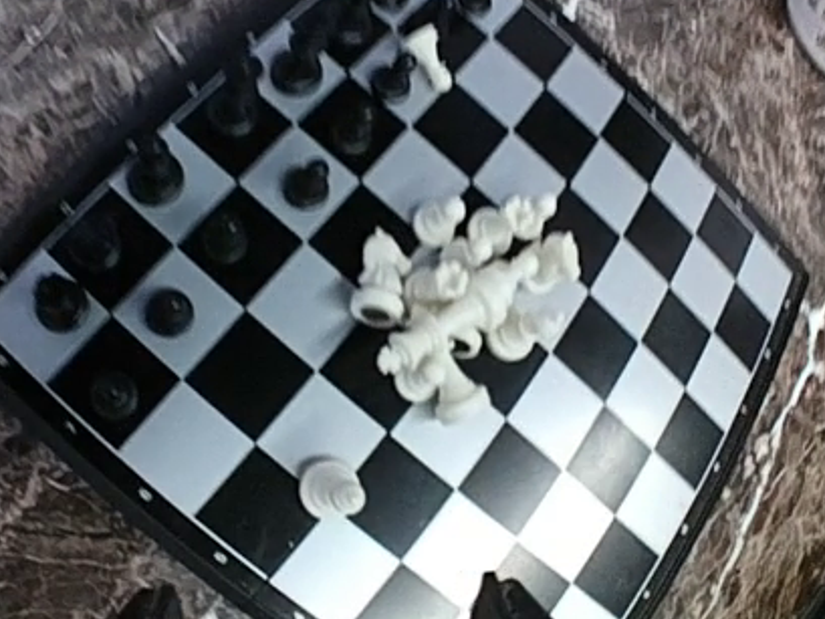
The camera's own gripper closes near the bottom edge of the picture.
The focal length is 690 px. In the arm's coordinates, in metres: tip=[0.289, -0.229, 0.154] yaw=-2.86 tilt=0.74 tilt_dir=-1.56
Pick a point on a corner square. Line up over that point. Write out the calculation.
Corner square: pixel (257, 515)
Where the gripper would land: (233, 529)
Gap right in the image ≈ 0.008 m
Gap up in the image ≈ 0.005 m
Image right, in the arm's axes = (cos(yaw), sin(yaw)) = (cos(-2.86), sin(-2.86)) = (-0.961, -0.278)
Image up, in the arm's axes = (-sin(yaw), cos(yaw)) = (0.278, -0.961)
Move = gap right × image right + gap up × image up = 0.008 × (-0.961, -0.278) + 0.005 × (0.278, -0.961) = (-0.006, -0.007) m
Goal = tip + move = (0.289, -0.229) + (-0.006, -0.007) = (0.283, -0.236) m
Distance to move = √((-0.006)² + (-0.007)²) = 0.009 m
Lined up to begin with (within 0.02 m)? 0.009 < 0.02, so yes
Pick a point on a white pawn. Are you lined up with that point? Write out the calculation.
White pawn: pixel (333, 490)
Where the gripper would land: (233, 529)
Gap right in the image ≈ 0.033 m
Gap up in the image ≈ 0.012 m
Image right, in the arm's axes = (cos(yaw), sin(yaw)) = (cos(-2.86), sin(-2.86)) = (-0.961, -0.278)
Image up, in the arm's axes = (-sin(yaw), cos(yaw)) = (0.278, -0.961)
Move = gap right × image right + gap up × image up = 0.033 × (-0.961, -0.278) + 0.012 × (0.278, -0.961) = (-0.028, -0.021) m
Goal = tip + move = (0.289, -0.229) + (-0.028, -0.021) = (0.261, -0.250) m
Distance to move = √((-0.028)² + (-0.021)²) = 0.035 m
Lined up (within 0.02 m)? 0.035 ≥ 0.02, so no
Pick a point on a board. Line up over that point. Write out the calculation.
Board: pixel (579, 488)
Where the gripper would land: (233, 529)
Gap right in the image ≈ 0.129 m
Gap up in the image ≈ 0.006 m
Image right, in the arm's axes = (cos(yaw), sin(yaw)) = (cos(-2.86), sin(-2.86)) = (-0.961, -0.278)
Image up, in the arm's axes = (-sin(yaw), cos(yaw)) = (0.278, -0.961)
Move = gap right × image right + gap up × image up = 0.129 × (-0.961, -0.278) + 0.006 × (0.278, -0.961) = (-0.122, -0.042) m
Goal = tip + move = (0.289, -0.229) + (-0.122, -0.042) = (0.167, -0.271) m
Distance to move = √((-0.122)² + (-0.042)²) = 0.129 m
Lined up to begin with (within 0.02 m)? 0.129 ≥ 0.02, so no
